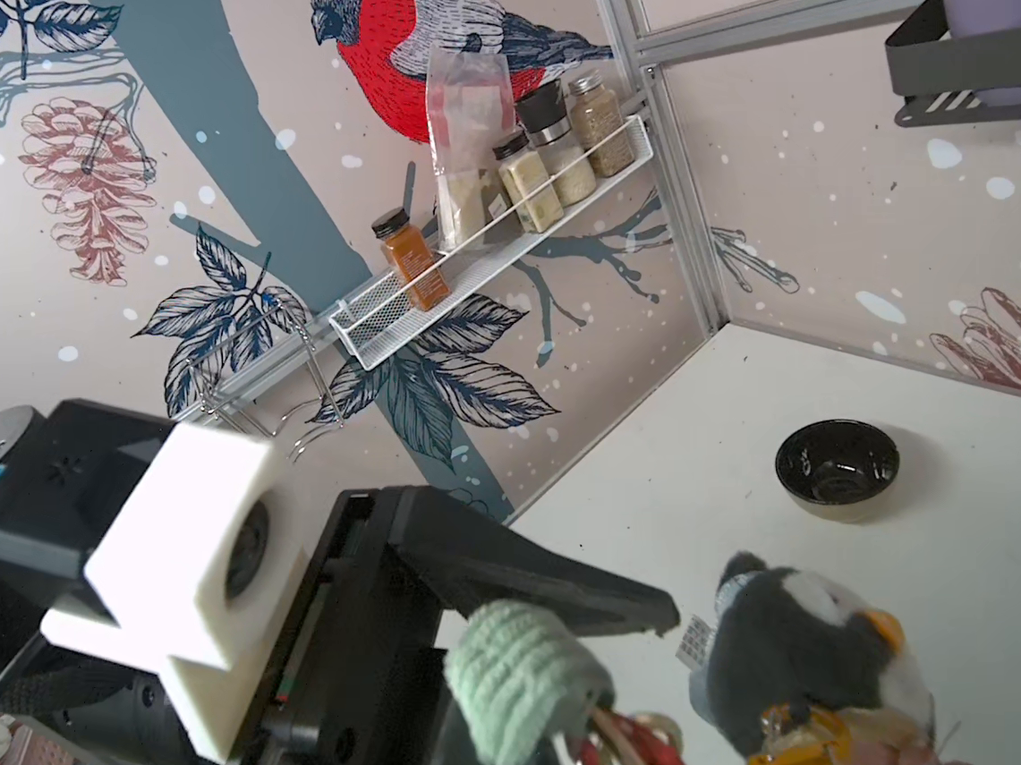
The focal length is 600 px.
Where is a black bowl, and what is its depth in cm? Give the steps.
Location: (838, 459)
Edge pixels: (837, 420), (837, 505)
Span in the image = 505 − 420 = 85 px
Real span ≈ 8.7 cm
Distance = focal length × real span ÷ span in the image = 600 × 8.7 ÷ 85 = 61.4 cm
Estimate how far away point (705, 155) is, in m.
0.87
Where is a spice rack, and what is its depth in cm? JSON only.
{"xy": [378, 320], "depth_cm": 72.0}
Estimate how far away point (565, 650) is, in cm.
9.1
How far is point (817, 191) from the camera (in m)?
0.77
